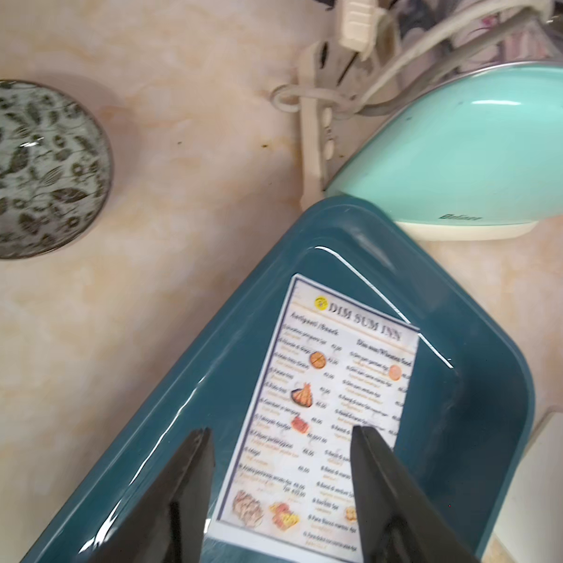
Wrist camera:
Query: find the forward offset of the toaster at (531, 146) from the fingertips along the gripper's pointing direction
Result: 14.0 cm
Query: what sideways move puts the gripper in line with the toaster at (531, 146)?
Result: right by 15.4 cm
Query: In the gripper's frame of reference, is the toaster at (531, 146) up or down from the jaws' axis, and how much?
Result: up by 6.5 cm
